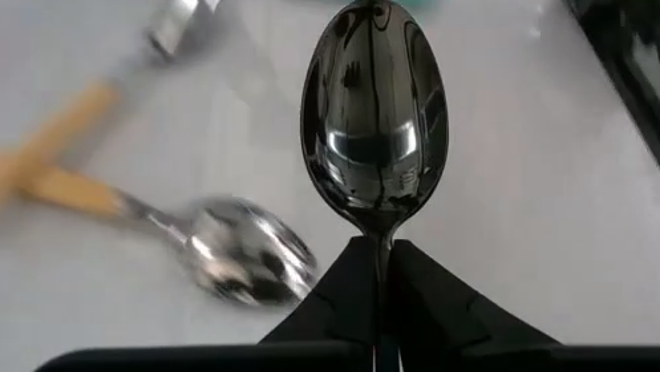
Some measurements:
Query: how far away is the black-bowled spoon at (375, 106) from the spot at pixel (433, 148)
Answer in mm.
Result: 19 mm
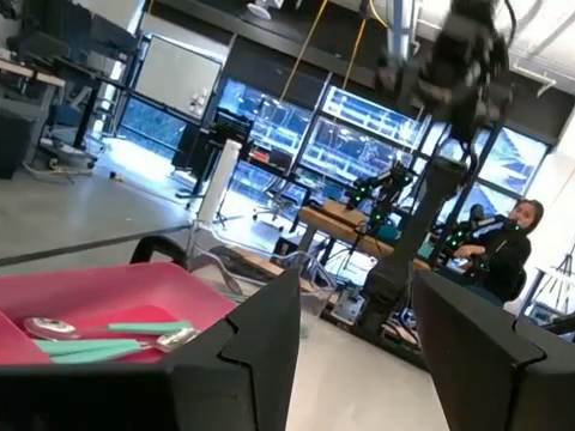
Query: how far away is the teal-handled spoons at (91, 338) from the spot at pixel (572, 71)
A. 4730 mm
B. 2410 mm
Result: A
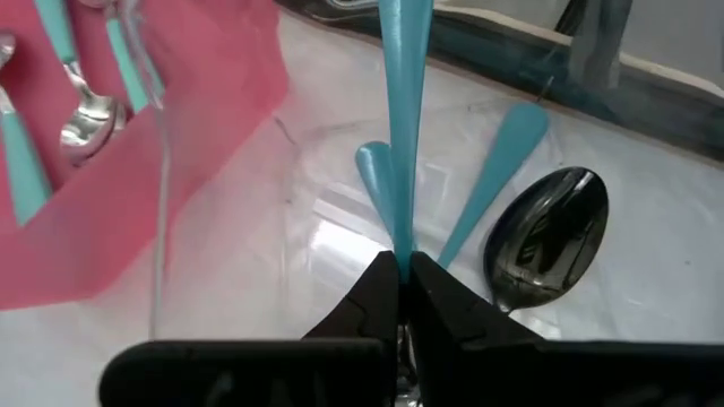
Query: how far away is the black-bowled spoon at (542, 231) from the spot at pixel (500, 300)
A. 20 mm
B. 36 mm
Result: B
